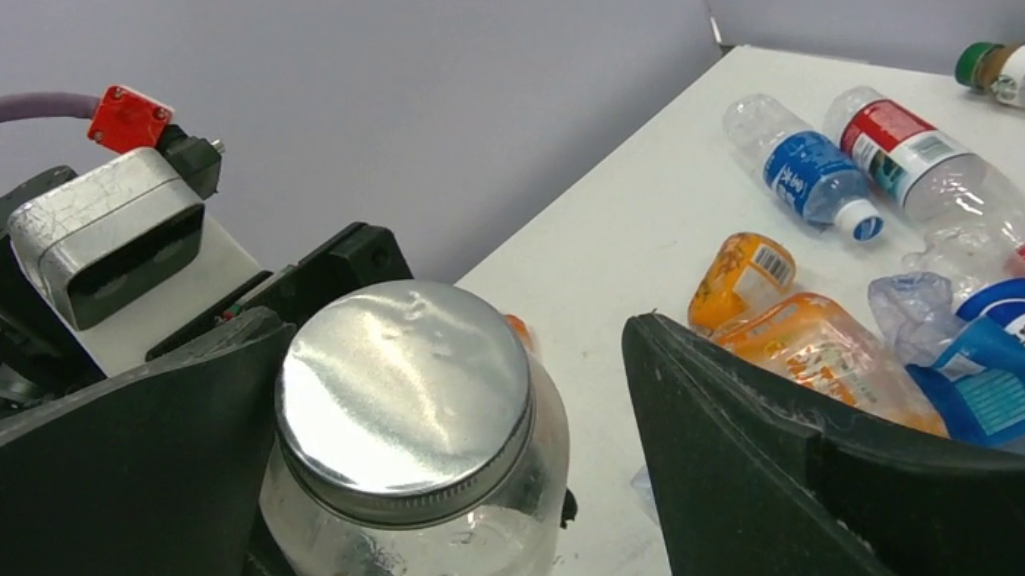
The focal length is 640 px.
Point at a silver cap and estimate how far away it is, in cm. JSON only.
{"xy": [402, 386], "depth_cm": 11.2}
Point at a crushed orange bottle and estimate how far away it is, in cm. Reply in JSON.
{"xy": [803, 341], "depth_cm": 42.5}
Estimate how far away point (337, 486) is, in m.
0.101
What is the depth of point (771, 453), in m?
0.081
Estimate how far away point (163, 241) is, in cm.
17.4
